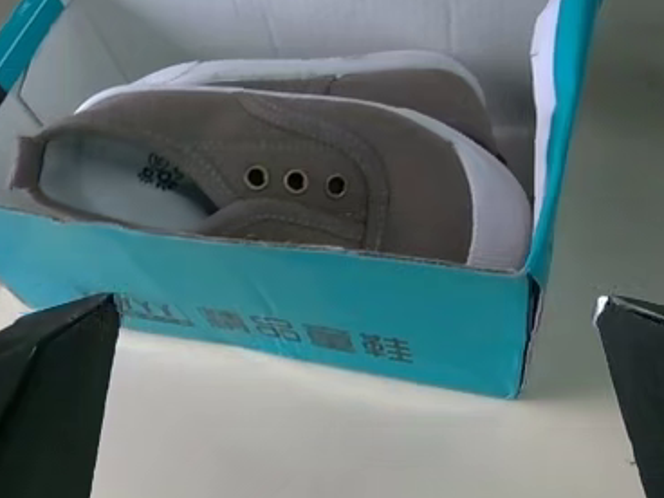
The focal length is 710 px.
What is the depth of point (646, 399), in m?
0.091
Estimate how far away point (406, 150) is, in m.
0.230
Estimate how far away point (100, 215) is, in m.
0.244
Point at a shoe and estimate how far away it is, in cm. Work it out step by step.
Pixel: (275, 166)
Edge pixels: (23, 139), (523, 195)
Apparent span = √((523 - 23)² + (195 - 139)²) = 503 px
True span ≈ 16.4 cm
Depth = focal length × true span / apparent span = 710 × 16.4 / 503 = 23.1 cm
